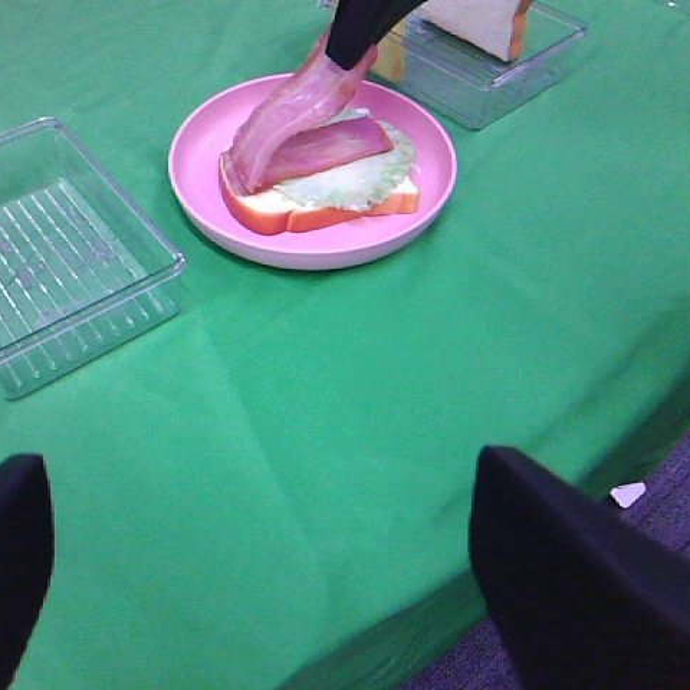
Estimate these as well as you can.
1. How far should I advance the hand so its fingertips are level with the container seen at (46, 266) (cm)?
37.6 cm ahead.
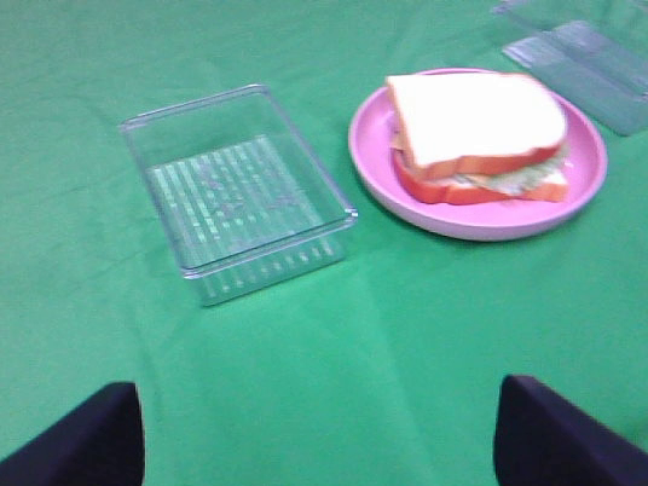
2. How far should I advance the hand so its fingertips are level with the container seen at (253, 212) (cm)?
38.6 cm ahead.
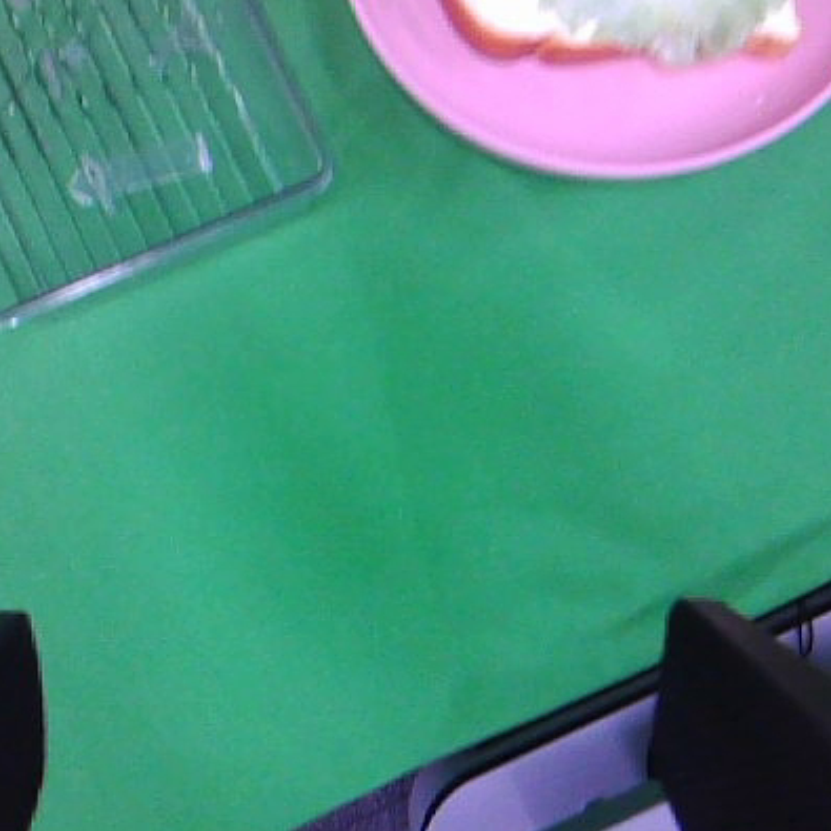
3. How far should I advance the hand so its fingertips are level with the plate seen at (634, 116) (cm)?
30.9 cm ahead.
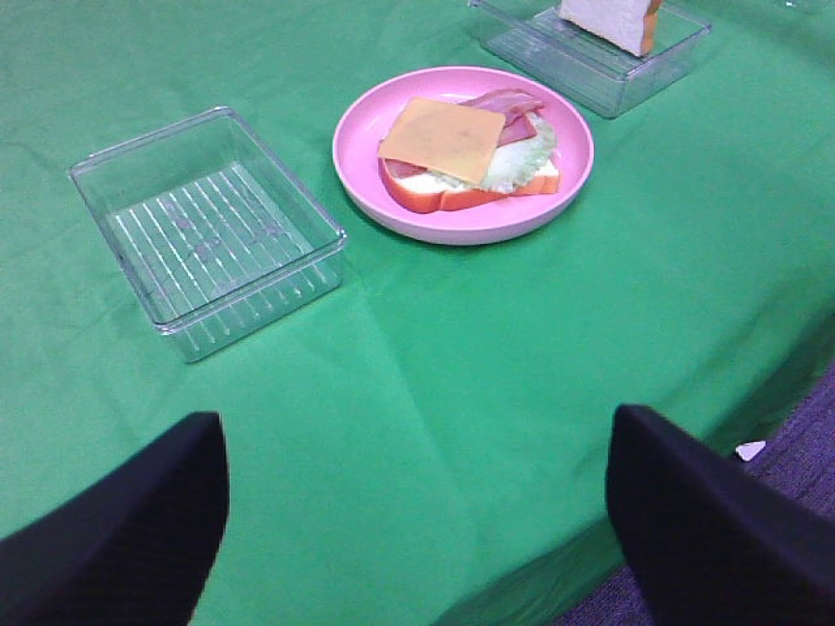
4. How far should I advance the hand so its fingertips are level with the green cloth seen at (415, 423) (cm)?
23.7 cm ahead.
